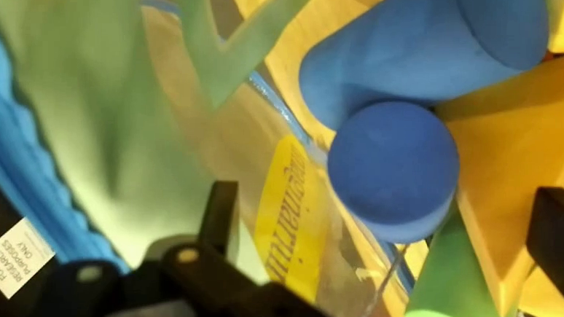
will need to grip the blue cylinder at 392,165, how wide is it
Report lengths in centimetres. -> 4.4
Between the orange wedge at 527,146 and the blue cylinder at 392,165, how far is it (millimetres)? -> 52
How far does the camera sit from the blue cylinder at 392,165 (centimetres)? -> 17.2
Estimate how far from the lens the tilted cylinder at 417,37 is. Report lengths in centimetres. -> 15.4
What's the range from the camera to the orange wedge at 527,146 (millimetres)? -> 185
